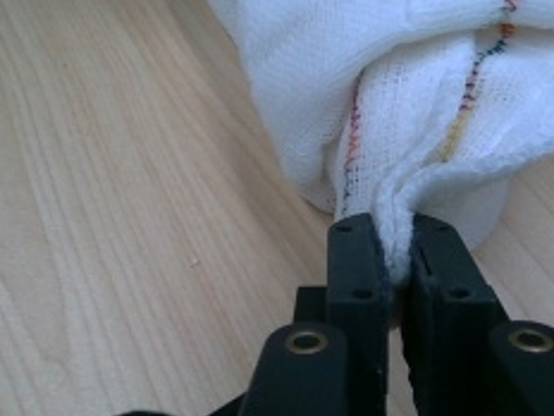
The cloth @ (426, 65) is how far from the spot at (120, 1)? It's about 5.2 in.
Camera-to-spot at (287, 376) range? Roughly 2.4 in from the viewpoint.
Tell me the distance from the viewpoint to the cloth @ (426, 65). I'd say 3.5 in.
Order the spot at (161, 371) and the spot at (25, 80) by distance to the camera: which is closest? The spot at (161, 371), I think.
